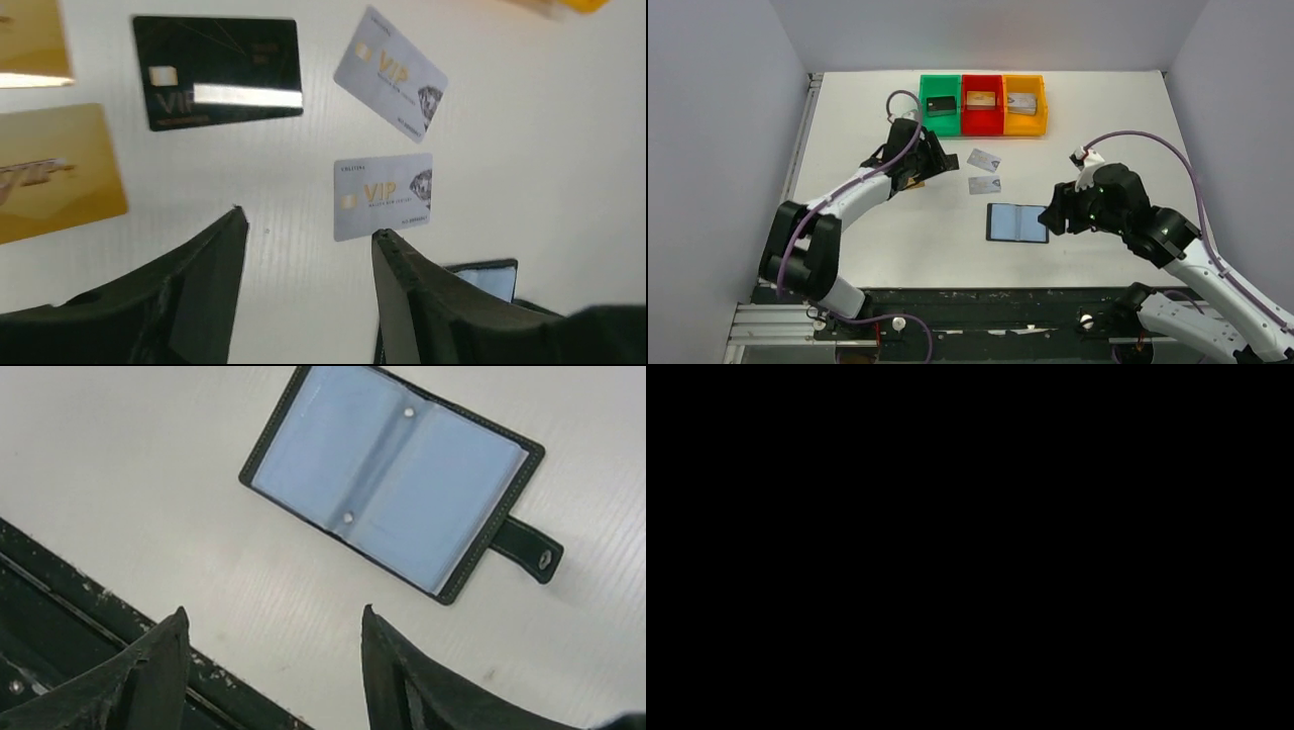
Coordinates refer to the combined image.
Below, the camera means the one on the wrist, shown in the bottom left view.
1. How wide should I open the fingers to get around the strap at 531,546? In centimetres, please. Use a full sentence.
From the image, the width of the strap at 531,546 is estimated at 2.0 cm.
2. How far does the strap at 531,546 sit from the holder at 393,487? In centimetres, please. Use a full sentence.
The straight-line distance between the holder at 393,487 and the strap at 531,546 is 8.2 cm.
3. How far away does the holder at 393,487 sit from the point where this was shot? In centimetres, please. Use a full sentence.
Measured from the camera, the holder at 393,487 is 31.3 cm away.
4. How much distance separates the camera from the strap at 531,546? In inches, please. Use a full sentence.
The strap at 531,546 sits 11.2 in from the camera.
